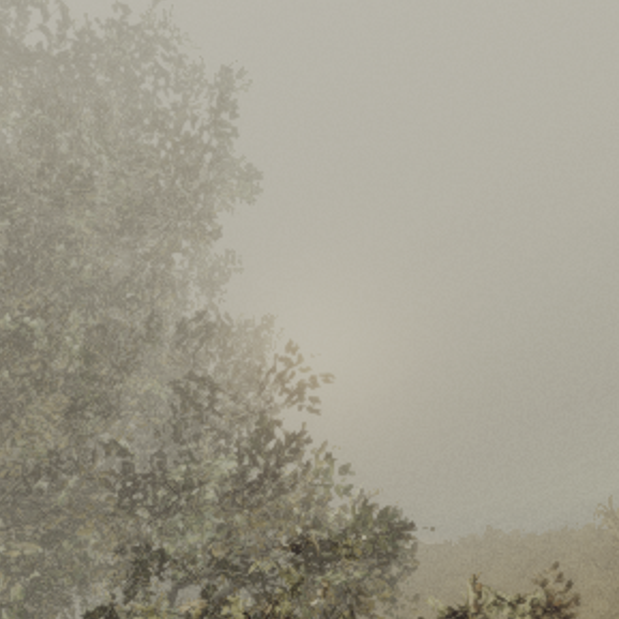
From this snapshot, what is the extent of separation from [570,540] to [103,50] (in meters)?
19.1

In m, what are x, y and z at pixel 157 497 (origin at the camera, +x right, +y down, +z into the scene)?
(-2.43, 3.00, 10.35)

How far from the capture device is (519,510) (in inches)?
1282

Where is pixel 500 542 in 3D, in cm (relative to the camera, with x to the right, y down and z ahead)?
(700, 883, 2540)

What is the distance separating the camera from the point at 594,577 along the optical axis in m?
17.3

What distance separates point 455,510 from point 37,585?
111 feet

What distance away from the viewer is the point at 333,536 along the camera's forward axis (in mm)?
9478

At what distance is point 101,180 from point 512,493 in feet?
105

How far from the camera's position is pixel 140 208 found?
11597 millimetres

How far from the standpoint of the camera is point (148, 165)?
11792 mm

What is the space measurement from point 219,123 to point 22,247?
4.21 metres

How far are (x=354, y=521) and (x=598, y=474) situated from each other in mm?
28124

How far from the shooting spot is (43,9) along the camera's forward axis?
11920 mm
